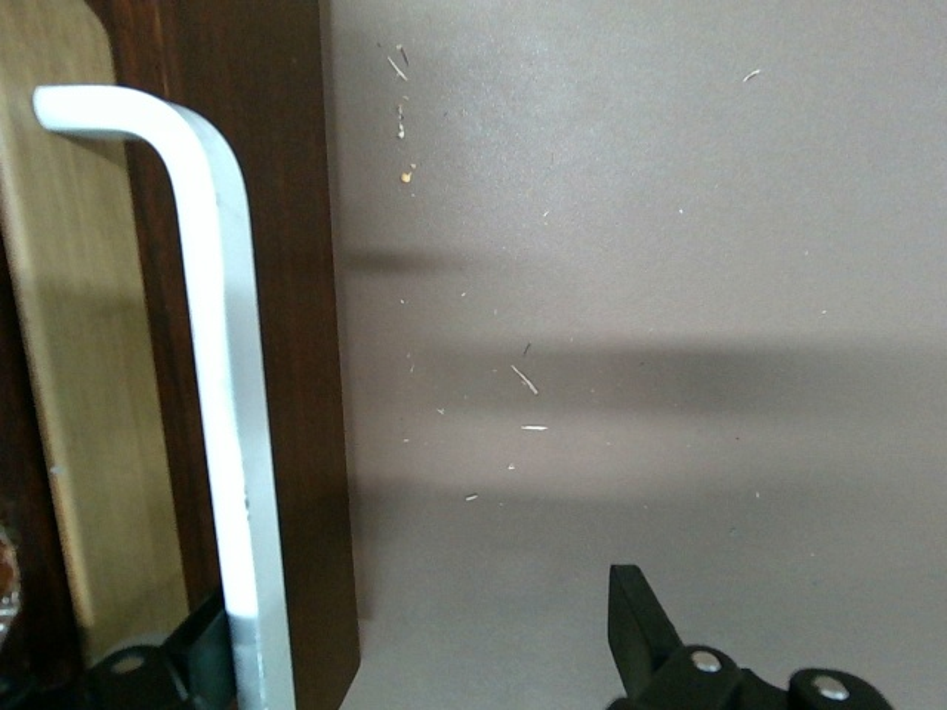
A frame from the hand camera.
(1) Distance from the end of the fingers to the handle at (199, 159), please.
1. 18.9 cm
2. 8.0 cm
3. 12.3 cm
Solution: 3. 12.3 cm
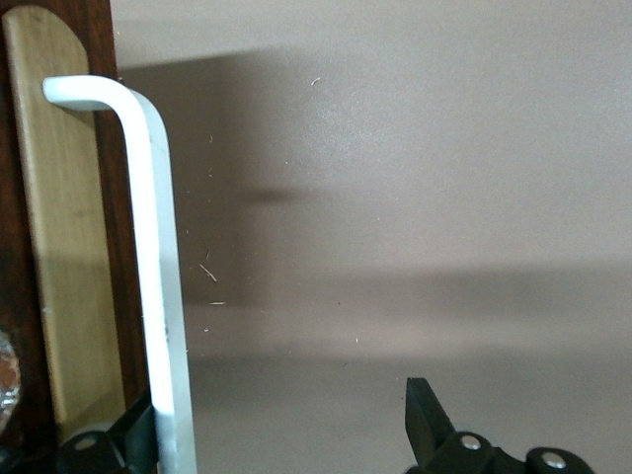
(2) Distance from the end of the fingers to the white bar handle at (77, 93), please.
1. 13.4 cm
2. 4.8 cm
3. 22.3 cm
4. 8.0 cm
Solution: 1. 13.4 cm
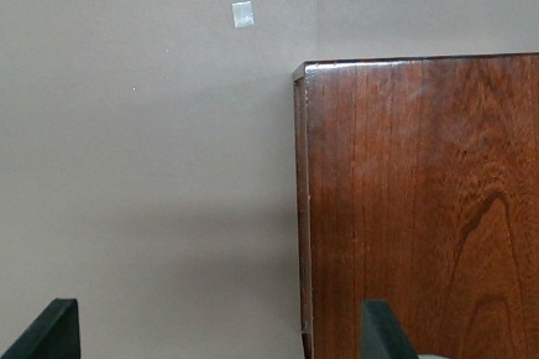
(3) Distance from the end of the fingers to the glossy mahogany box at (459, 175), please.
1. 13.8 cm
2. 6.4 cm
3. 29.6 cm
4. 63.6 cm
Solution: 3. 29.6 cm
